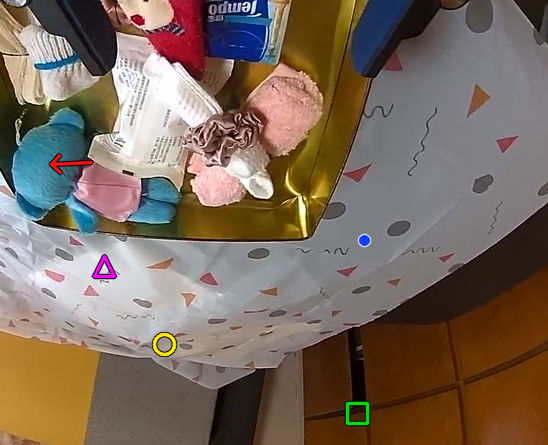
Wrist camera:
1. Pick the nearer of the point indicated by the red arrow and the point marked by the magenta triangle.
The point indicated by the red arrow, I think.
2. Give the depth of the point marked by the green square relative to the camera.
The camera is 1.156m from the point marked by the green square.
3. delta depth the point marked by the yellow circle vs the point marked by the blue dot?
Something like 0.305m.
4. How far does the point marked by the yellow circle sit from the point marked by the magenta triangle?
About 0.361m, straight-line.
